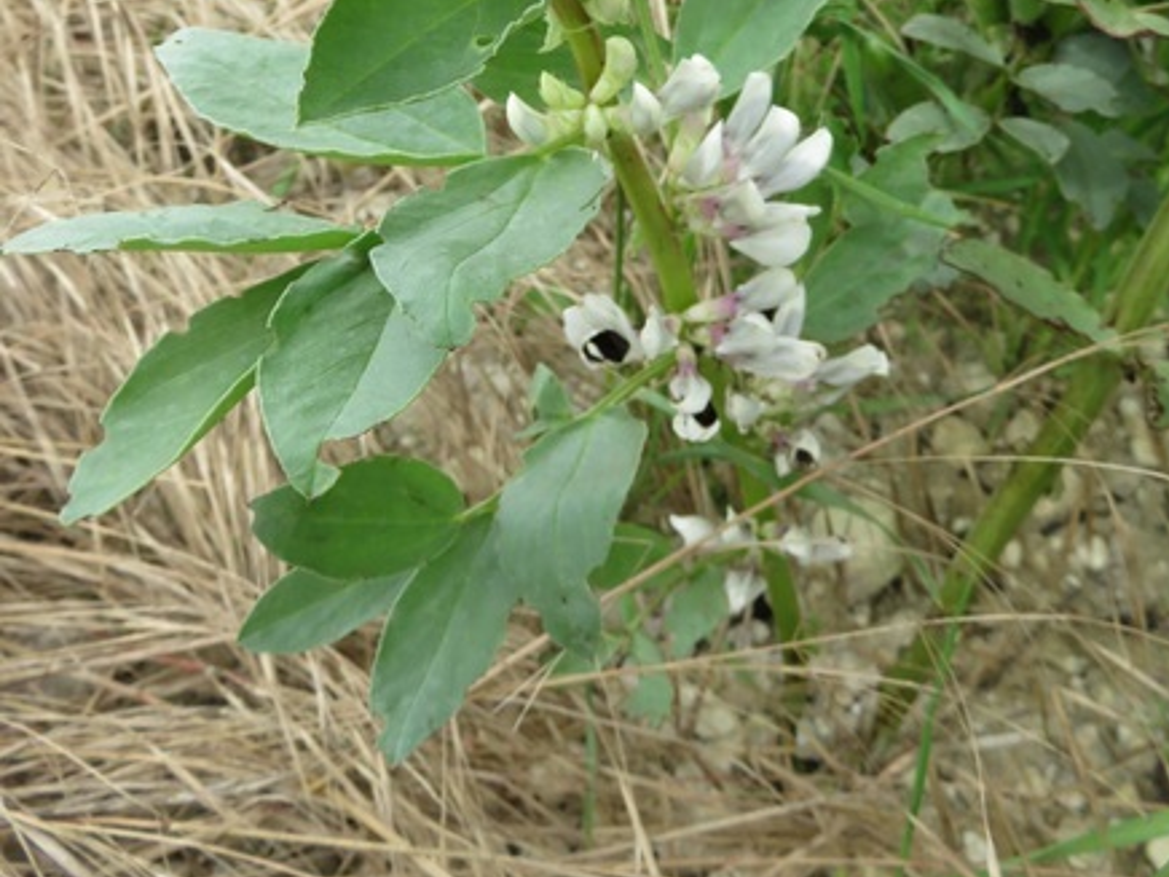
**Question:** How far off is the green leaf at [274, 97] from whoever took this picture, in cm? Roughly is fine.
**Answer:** The z-distance from the camera to the green leaf at [274, 97] is 55 centimeters.

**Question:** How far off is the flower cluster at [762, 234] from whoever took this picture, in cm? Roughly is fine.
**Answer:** The z-distance from the camera to the flower cluster at [762, 234] is 56 centimeters.

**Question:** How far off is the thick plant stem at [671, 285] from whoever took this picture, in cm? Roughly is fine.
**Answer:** The z-distance from the camera to the thick plant stem at [671, 285] is 58 centimeters.

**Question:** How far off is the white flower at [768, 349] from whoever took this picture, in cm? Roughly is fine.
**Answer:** The z-distance from the camera to the white flower at [768, 349] is 58 centimeters.

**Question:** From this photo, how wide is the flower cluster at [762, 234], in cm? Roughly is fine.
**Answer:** The span of the flower cluster at [762, 234] from edge to edge is 6 centimeters.

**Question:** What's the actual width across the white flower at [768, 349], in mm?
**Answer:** Side to side, the width of the white flower at [768, 349] is about 12 millimeters.

